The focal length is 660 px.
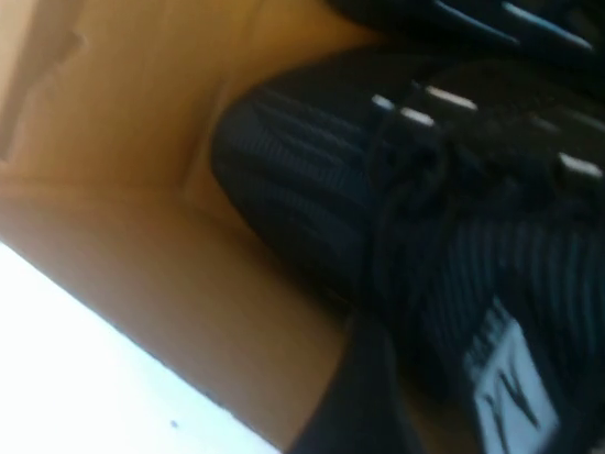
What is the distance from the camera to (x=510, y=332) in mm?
153

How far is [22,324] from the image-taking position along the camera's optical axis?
38.2 centimetres

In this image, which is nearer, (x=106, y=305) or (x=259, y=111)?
(x=106, y=305)

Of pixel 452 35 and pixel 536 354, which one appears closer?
pixel 536 354

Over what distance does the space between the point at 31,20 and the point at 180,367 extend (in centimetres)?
12.3

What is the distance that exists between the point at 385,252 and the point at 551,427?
2.51 inches

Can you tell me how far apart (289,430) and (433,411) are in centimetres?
4.3

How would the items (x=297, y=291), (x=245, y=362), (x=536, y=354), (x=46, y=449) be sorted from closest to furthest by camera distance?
(x=536, y=354) < (x=245, y=362) < (x=297, y=291) < (x=46, y=449)

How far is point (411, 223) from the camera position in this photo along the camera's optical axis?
18.2cm

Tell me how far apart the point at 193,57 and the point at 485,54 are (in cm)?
11.6

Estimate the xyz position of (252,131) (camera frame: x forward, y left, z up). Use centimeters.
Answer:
(23.5, 1.8, 3.4)

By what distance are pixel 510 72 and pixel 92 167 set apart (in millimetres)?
153

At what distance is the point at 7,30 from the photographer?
20.6 centimetres

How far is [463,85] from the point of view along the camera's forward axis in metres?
0.201

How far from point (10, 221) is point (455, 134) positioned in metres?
0.139

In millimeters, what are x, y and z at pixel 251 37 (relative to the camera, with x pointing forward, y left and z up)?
(286, 22, 81)

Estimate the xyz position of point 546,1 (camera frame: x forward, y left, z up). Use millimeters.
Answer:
(190, -69, 64)

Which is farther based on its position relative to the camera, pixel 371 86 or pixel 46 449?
pixel 46 449

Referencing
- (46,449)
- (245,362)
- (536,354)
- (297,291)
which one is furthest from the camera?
(46,449)

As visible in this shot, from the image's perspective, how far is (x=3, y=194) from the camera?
0.728 feet

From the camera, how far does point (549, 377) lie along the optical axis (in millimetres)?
146

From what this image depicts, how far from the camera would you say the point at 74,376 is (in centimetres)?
36.2

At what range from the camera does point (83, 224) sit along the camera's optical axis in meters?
0.229
